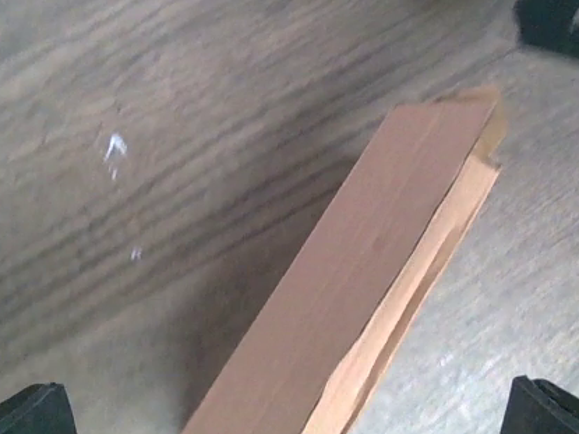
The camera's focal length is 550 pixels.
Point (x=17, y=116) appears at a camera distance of 30.8 cm.
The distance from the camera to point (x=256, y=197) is 30.9 cm.
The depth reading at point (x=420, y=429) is 29.2 cm.
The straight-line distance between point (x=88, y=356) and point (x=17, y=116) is 14.1 cm.
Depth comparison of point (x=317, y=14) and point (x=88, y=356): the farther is point (x=317, y=14).
